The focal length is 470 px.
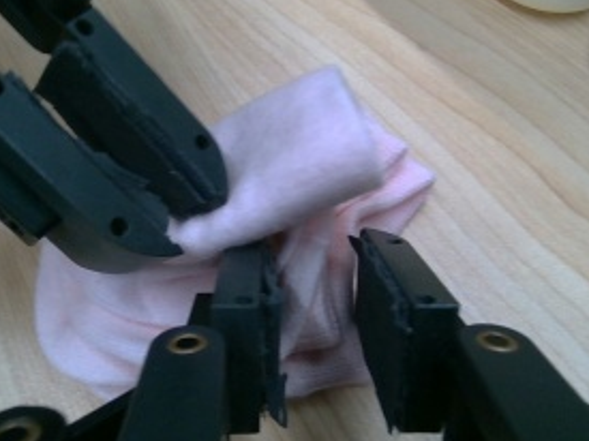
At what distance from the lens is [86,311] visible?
10.6cm

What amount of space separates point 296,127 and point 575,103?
0.375 feet

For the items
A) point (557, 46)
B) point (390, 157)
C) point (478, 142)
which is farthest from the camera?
point (557, 46)

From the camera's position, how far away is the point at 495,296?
119mm

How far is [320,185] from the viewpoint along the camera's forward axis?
2.98 inches

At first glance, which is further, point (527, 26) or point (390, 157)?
point (527, 26)

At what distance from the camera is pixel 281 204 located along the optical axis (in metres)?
0.077

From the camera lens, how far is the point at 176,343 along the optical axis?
61mm

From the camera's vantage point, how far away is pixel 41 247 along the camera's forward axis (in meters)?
0.119

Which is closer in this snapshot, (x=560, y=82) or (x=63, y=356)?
(x=63, y=356)

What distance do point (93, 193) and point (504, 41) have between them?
0.490ft

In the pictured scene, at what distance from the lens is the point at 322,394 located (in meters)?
0.105

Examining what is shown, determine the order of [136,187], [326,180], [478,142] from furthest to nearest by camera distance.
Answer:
1. [478,142]
2. [136,187]
3. [326,180]

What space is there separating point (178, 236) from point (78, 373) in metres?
0.041

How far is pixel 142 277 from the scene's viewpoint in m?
0.105

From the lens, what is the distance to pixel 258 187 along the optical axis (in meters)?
0.083

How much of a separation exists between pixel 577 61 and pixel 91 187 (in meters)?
0.161

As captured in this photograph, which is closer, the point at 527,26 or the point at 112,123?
the point at 112,123

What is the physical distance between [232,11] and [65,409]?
0.138m

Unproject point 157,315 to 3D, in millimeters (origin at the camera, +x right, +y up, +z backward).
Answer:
(-30, -21, -99)

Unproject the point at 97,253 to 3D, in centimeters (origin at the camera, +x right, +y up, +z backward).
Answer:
(-3.4, -0.6, -7.8)

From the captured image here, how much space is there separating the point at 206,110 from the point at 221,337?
0.098m

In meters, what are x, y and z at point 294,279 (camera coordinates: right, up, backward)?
(0.000, -0.012, -0.092)
